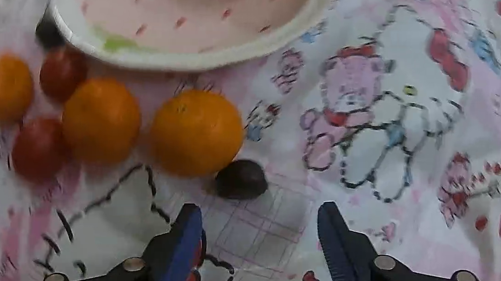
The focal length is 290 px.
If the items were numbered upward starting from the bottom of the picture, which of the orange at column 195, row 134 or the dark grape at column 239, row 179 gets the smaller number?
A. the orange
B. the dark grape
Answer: B
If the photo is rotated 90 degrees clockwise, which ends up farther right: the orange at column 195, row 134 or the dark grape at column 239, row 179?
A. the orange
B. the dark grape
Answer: A
